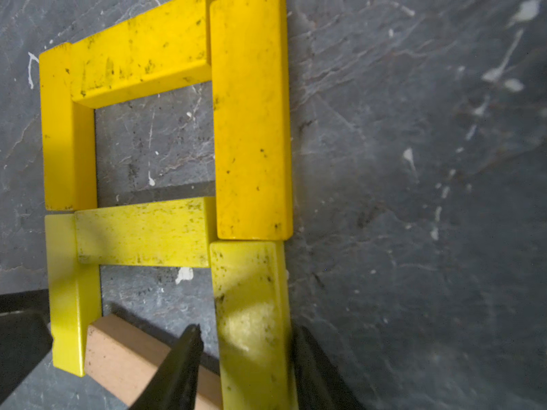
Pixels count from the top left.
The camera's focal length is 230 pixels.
Of pixel 330,386 and pixel 9,276, the one in front from the camera's view is pixel 330,386.
The depth of pixel 464,177 is 8 centimetres.
Pixel 97,268 is at a depth of 13 centimetres.
Comparing pixel 115,87 and pixel 425,151, the more distant object is pixel 115,87.
The distance from the camera to pixel 265,89 is 8 centimetres.
The distance of pixel 97,268 from pixel 330,386 is about 14 centimetres.
